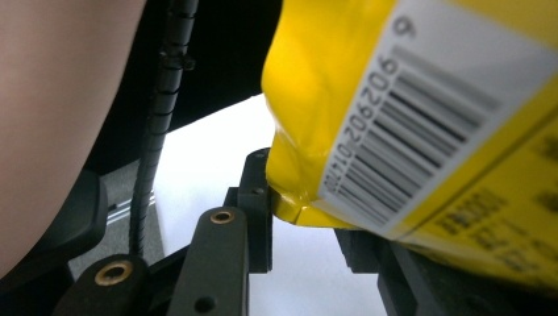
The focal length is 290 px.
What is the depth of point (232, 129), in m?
0.33
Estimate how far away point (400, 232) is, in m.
0.06
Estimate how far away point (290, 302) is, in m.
0.20
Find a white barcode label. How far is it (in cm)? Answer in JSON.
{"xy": [417, 119], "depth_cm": 4.3}
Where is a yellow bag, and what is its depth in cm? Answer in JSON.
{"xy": [409, 83], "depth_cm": 4.1}
